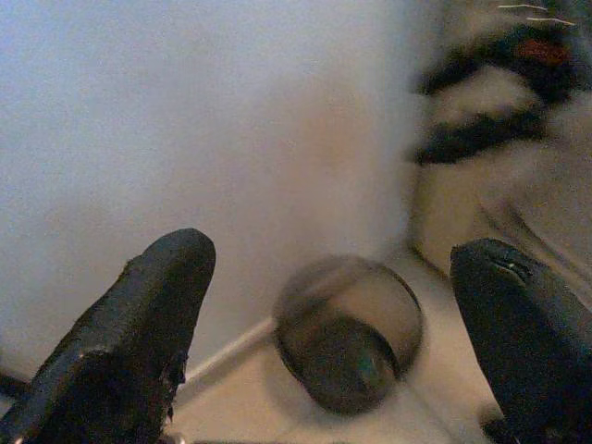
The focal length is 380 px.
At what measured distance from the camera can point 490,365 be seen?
0.08 meters

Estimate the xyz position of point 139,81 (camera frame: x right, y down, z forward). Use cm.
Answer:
(-15.2, -13.2, 35.5)

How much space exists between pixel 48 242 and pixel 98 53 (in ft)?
0.68

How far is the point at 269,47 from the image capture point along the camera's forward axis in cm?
41.3

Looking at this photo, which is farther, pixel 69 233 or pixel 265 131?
pixel 265 131

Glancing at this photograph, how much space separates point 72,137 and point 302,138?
0.28 metres

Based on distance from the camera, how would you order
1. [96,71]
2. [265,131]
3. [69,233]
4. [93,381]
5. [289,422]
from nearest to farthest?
[93,381] < [96,71] < [69,233] < [265,131] < [289,422]

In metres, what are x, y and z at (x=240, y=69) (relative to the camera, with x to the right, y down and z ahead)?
(-0.064, -0.165, 0.408)

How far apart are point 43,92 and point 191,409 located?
728 millimetres

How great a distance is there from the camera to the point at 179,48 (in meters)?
0.36

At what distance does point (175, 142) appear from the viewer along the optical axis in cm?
41.7

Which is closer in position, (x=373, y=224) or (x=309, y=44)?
(x=309, y=44)

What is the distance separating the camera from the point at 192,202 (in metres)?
0.48

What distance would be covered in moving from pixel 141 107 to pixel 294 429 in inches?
27.89

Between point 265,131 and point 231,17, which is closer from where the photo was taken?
point 231,17

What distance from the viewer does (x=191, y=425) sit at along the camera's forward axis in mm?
808

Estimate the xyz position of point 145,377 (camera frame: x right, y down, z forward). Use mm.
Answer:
(-27, 27, 66)

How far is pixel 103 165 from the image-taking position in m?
0.39

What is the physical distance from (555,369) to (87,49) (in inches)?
14.78

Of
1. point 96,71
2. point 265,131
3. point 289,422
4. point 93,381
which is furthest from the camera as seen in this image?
point 289,422

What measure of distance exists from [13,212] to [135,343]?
391 mm

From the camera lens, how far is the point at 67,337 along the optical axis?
60 mm

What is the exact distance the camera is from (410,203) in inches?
33.42
